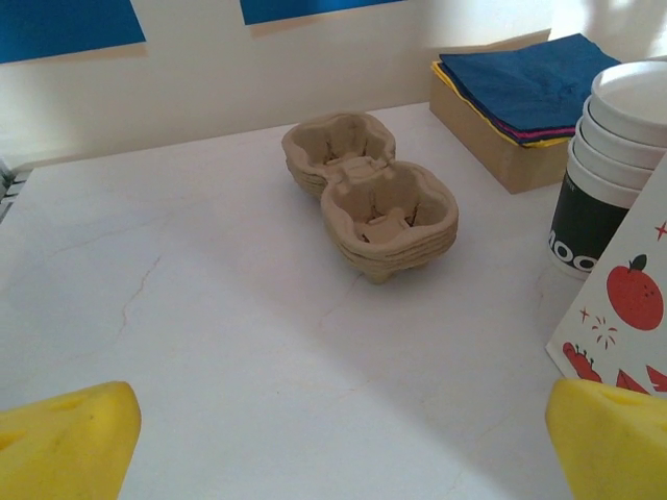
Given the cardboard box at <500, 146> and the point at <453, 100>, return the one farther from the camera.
The point at <453, 100>
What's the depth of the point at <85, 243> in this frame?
45.0 cm
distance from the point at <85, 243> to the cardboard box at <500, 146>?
46.1 cm
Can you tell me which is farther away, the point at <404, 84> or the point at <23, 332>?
The point at <404, 84>
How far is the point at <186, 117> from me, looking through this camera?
57.9 cm
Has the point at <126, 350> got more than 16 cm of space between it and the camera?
Yes
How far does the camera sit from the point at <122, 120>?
56.6 cm
